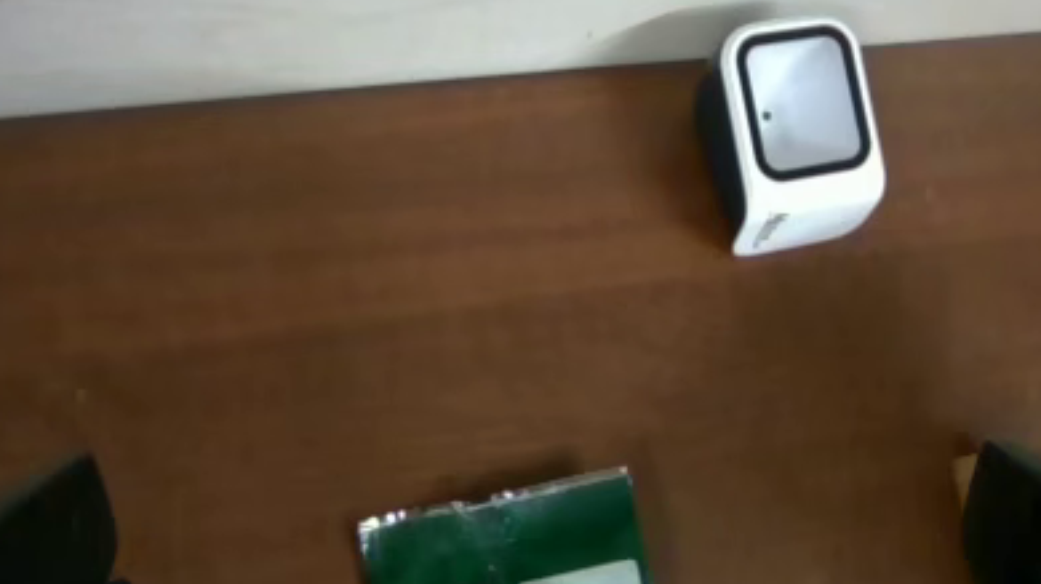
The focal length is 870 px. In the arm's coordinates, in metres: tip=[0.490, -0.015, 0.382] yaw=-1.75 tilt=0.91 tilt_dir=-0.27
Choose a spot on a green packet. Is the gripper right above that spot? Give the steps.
Green packet: at (508, 574)
Spot straight below the gripper: (451, 580)
Offset right in the image ≈ 0.029 m
Offset up in the image ≈ 0.003 m
Image right, in the arm's axes = (cos(yaw), sin(yaw)) = (cos(-1.75), sin(-1.75)) = (-0.178, -0.984)
Image up, in the arm's axes = (-sin(yaw), cos(yaw)) = (0.984, -0.178)
Move = offset right · image right + offset up · image up = 0.029 · (-0.178, -0.984) + 0.003 · (0.984, -0.178) = (-0.002, -0.029) m
Target = tip + move = (0.490, -0.015) + (-0.002, -0.029) = (0.488, -0.044) m
Length of the move = √((-0.002)² + (-0.029)²) = 0.029 m
Lined up (within 0.02 m)? 0.029 ≥ 0.02, so no
